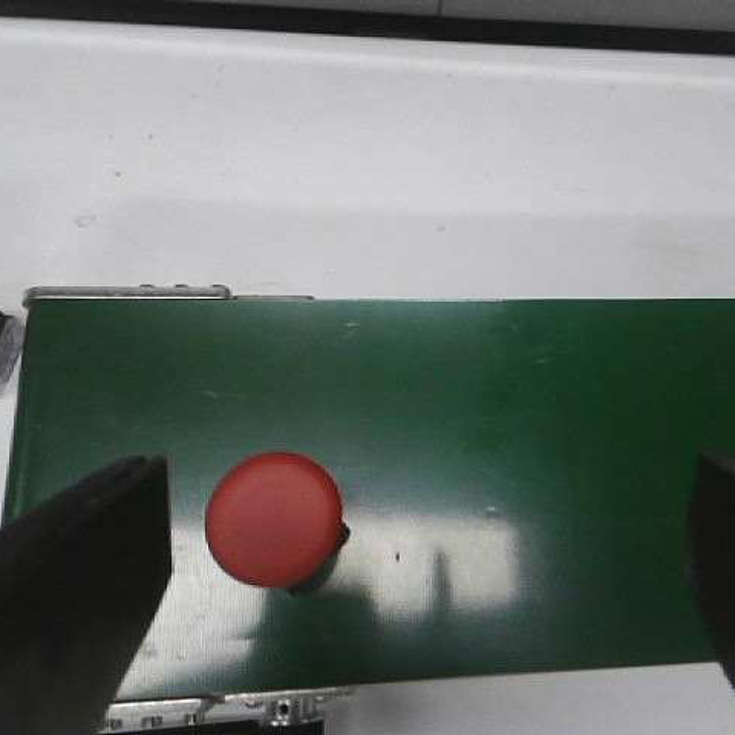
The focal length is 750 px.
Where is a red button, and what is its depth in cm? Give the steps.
Location: (274, 509)
Edges: (225, 569), (323, 471)
Size in pixels = √((323 - 225)² + (569 - 471)²) = 139 px
Actual size ≈ 3.9 cm
Depth = focal length · actual size / size in pixels = 750 · 3.9 / 139 = 21.0 cm
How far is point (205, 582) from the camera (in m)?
0.27
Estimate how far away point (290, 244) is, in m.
0.39
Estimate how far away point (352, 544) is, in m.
0.28
